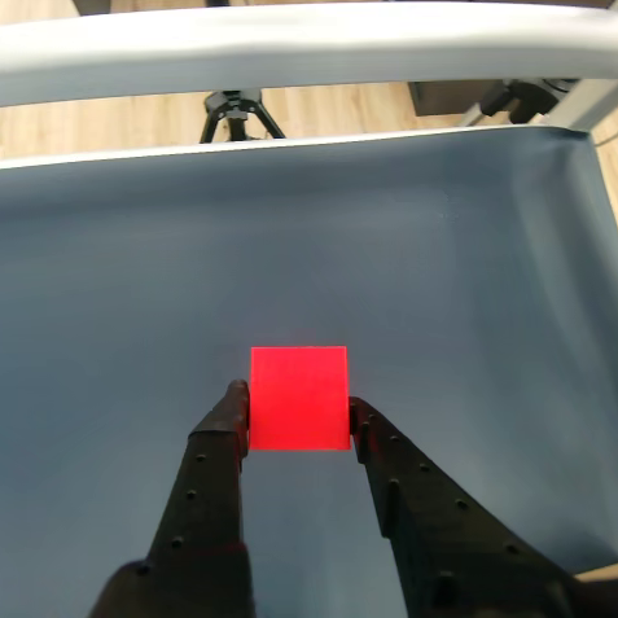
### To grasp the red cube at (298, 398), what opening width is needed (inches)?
1.4

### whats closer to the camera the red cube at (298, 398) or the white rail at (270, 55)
red cube

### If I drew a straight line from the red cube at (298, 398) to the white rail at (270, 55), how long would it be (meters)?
0.187

